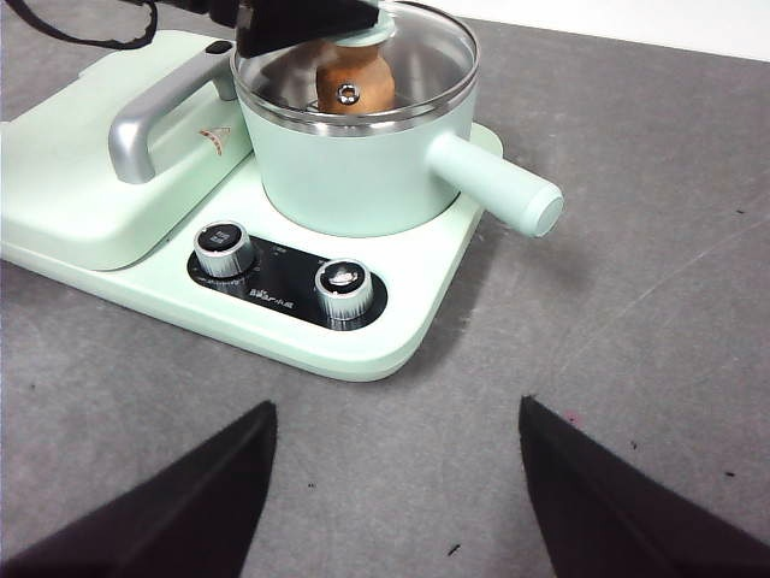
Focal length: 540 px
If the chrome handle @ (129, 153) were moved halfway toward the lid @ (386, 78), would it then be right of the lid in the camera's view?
no

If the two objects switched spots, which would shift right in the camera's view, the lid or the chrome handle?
the chrome handle

